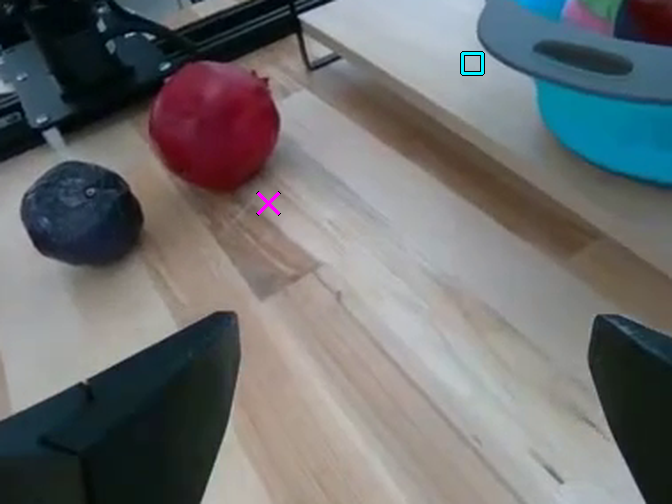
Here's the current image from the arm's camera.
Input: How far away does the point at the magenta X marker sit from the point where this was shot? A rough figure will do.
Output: 370 mm
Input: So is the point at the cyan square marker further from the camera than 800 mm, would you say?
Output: No
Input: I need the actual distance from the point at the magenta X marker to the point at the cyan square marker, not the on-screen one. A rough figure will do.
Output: 157 mm
